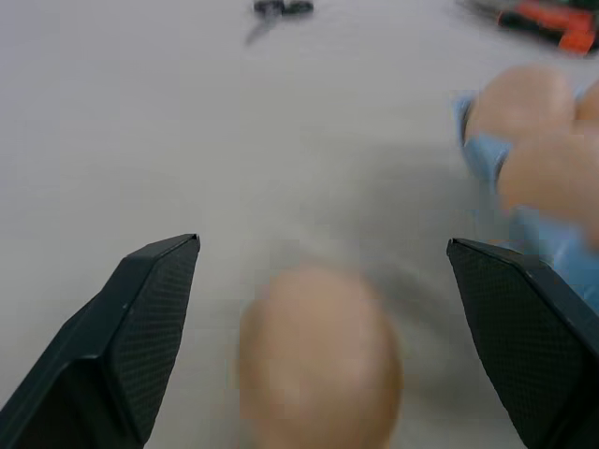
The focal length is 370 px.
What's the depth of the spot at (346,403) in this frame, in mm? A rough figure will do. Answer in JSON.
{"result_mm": 83}
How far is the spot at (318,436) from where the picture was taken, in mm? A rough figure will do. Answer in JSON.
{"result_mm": 79}
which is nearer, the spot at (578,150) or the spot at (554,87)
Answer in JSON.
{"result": "spot at (578,150)"}
